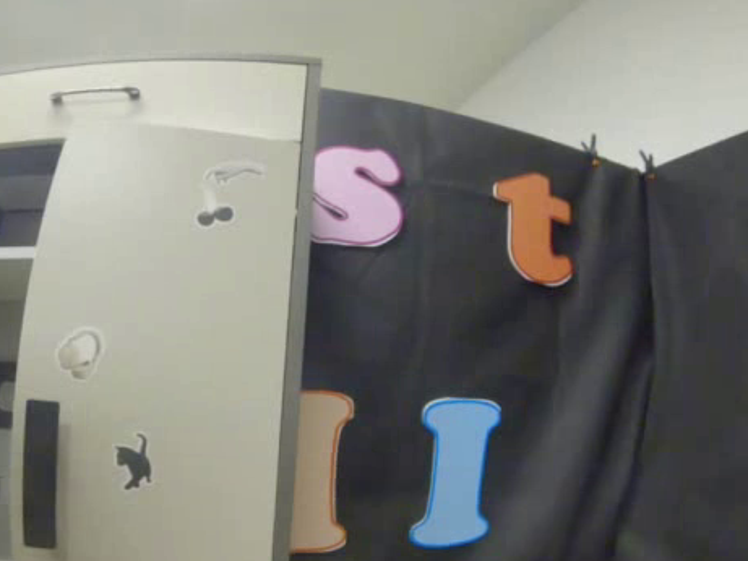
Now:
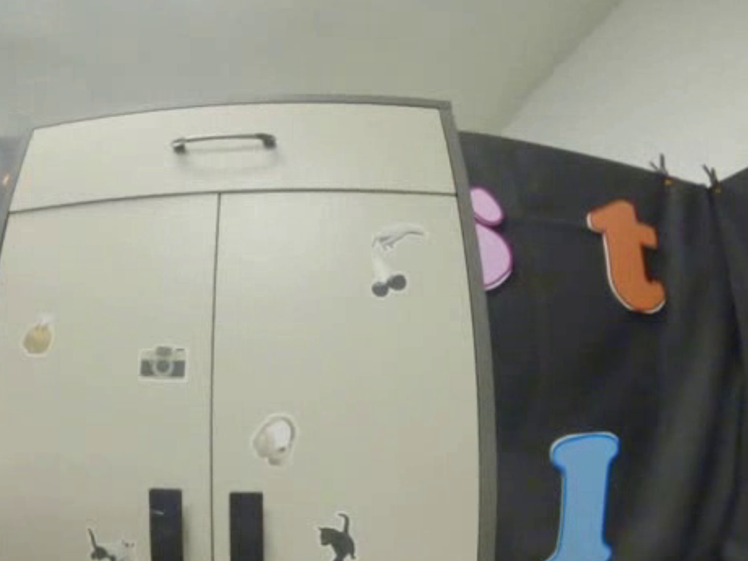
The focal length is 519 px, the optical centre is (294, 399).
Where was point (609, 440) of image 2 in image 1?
[489, 408]
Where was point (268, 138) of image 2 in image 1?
[134, 91]
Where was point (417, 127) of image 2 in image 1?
[281, 81]
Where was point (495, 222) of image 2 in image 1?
[390, 183]
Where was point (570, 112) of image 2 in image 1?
[523, 96]
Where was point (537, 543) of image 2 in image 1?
[406, 507]
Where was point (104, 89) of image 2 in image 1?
[65, 47]
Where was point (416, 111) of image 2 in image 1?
[284, 67]
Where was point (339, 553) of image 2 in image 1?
[135, 475]
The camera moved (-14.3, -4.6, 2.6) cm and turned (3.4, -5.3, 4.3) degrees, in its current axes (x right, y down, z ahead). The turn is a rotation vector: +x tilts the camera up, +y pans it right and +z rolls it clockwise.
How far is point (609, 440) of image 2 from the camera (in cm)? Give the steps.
Same point in image 1: (489, 408)
Lens distortion: too large to triangulate
Estimated depth ~ 85.3 cm
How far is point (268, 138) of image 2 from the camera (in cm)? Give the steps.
Same point in image 1: (134, 91)
Lens distortion: too large to triangulate
Estimated depth ~ 51.4 cm
